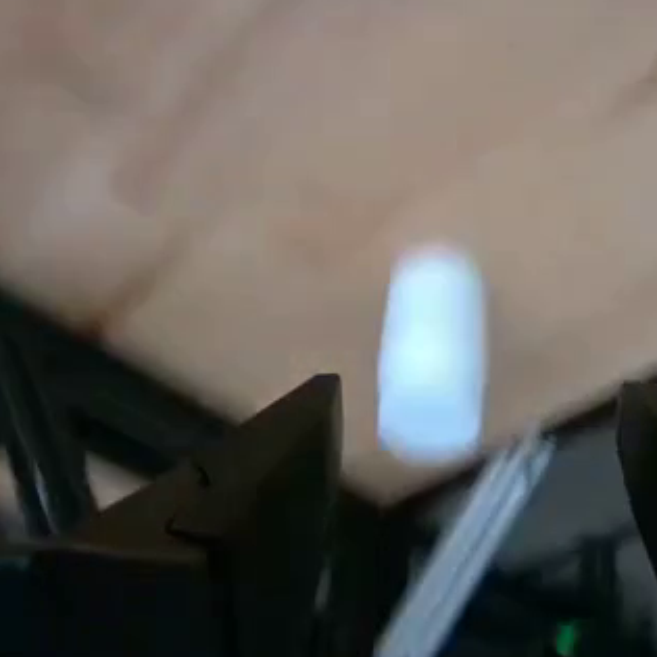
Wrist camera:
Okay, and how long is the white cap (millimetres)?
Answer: 87 millimeters
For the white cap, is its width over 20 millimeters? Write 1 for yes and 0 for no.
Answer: 1
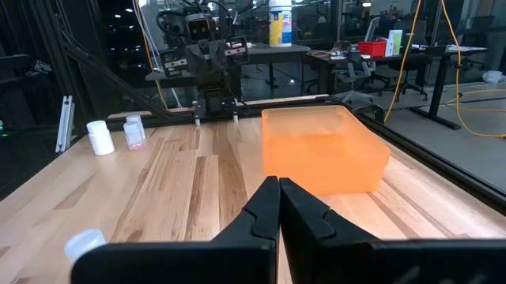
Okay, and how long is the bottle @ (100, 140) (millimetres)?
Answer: 74 millimeters
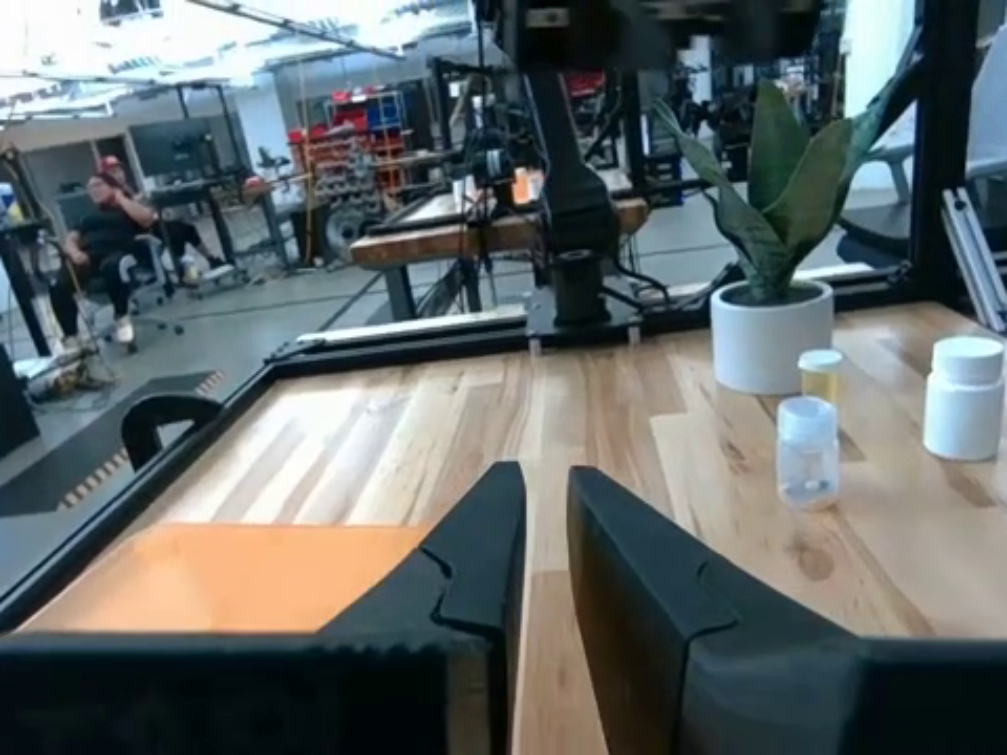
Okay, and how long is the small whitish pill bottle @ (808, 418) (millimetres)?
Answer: 69 millimeters
